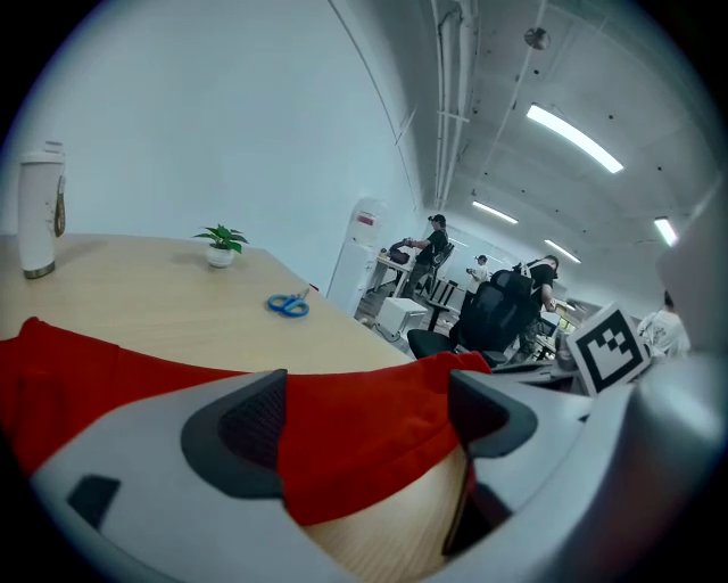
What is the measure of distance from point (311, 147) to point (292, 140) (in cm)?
14.2

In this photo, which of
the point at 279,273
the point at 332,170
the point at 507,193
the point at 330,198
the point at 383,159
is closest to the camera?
the point at 279,273

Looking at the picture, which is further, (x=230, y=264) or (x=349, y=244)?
(x=349, y=244)

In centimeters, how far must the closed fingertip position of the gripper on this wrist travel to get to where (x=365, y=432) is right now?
7.2

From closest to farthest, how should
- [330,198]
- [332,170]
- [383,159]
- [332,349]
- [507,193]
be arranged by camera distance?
[332,349]
[332,170]
[330,198]
[383,159]
[507,193]

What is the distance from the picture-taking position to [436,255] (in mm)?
2489

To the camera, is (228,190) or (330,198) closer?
(228,190)

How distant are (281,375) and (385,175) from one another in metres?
2.188

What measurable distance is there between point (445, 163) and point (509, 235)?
3.070 meters

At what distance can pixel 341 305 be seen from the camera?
5.816ft

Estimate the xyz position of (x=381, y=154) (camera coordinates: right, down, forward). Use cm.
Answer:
(15.3, -138.6, 148.3)

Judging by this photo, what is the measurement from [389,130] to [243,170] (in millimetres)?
1565

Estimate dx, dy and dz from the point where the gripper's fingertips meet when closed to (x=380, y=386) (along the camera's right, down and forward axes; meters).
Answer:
(0.008, 0.057, 0.071)

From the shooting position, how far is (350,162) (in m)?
1.170

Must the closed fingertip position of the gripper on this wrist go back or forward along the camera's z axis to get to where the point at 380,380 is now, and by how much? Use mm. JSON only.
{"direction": "forward", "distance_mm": 79}

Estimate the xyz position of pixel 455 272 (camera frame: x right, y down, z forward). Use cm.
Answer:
(252.7, -49.3, 455.7)

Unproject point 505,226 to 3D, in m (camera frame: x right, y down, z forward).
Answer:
(3.905, -1.802, 3.894)

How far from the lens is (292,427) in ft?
0.349

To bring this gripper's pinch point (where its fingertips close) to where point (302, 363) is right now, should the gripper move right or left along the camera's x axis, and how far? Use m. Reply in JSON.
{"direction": "left", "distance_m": 0.085}

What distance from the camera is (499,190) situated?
11.188ft

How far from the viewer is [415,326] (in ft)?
5.450

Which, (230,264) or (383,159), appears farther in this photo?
(383,159)

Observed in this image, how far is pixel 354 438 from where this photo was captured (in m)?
0.115

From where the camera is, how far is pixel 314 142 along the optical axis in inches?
31.42

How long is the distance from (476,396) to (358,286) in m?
1.677

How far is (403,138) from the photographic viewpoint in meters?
1.670

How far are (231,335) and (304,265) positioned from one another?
117.8 cm
